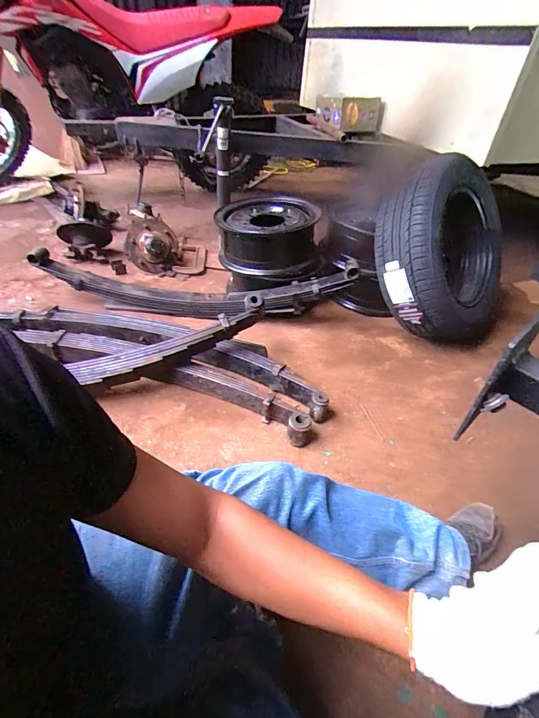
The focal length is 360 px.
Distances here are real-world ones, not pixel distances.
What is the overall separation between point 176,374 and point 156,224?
87.4 centimetres

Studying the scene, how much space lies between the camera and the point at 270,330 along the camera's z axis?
1426 millimetres

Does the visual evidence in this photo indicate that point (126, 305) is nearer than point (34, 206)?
Yes

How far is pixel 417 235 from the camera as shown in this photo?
43.70 inches

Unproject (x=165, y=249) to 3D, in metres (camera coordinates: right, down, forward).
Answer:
(-0.467, -0.493, 1.622)

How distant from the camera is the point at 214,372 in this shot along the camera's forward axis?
1118mm

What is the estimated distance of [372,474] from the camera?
3.180ft

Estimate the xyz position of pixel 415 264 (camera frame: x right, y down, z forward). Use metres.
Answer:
(0.454, -0.294, 1.127)

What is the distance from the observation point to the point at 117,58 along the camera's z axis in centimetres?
177.4

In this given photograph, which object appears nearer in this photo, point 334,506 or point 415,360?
point 334,506

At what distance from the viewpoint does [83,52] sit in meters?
1.725

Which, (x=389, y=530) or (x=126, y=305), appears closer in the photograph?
(x=389, y=530)

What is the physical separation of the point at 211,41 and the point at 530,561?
7.160ft

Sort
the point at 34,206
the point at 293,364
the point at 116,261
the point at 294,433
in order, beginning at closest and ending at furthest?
the point at 294,433, the point at 293,364, the point at 116,261, the point at 34,206

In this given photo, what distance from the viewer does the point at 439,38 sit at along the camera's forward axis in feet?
4.720

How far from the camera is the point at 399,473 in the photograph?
3.207 ft

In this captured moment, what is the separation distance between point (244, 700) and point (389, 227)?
3.956 feet

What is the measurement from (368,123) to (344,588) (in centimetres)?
199.7

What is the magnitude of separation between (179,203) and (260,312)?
5.162 feet

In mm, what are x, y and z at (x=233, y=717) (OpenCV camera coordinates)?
(-48, 469, 473)

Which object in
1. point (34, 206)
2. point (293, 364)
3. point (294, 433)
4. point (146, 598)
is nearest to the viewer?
point (146, 598)

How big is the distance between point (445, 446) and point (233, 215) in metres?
1.138

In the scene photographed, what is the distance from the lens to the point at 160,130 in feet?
5.063
